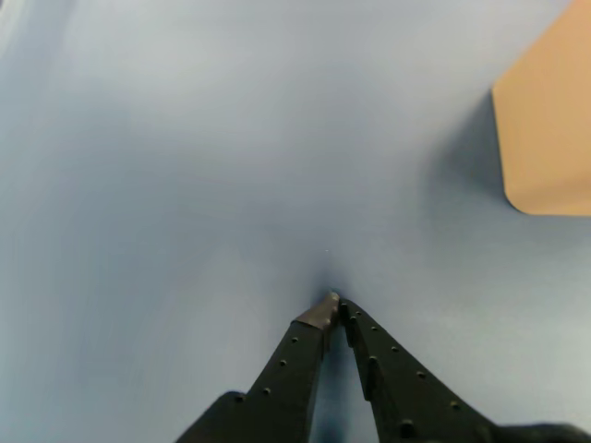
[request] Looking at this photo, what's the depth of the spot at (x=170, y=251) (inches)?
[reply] The depth is 5.7 inches.
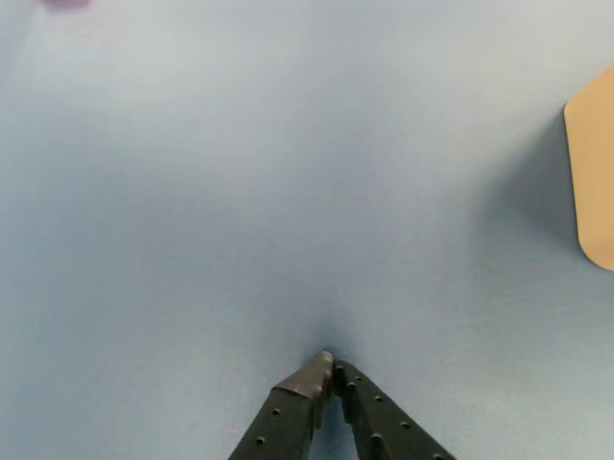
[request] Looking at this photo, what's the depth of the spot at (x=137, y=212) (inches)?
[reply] The depth is 5.6 inches.
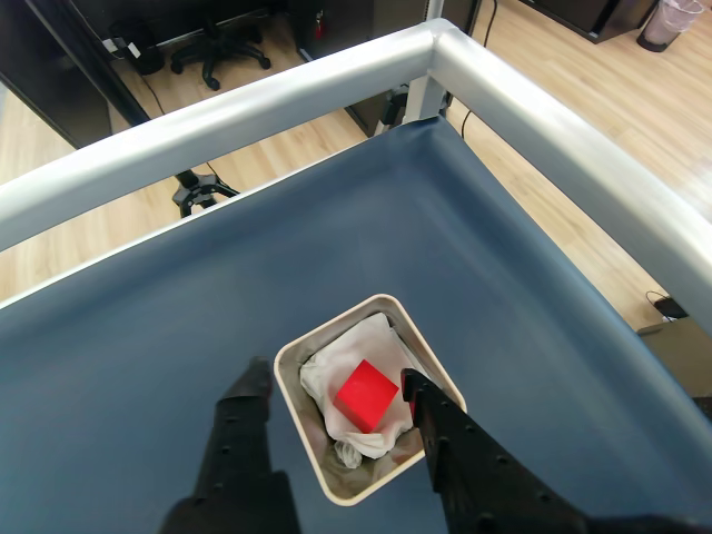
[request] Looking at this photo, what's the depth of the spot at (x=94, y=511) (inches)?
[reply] The depth is 6.7 inches.
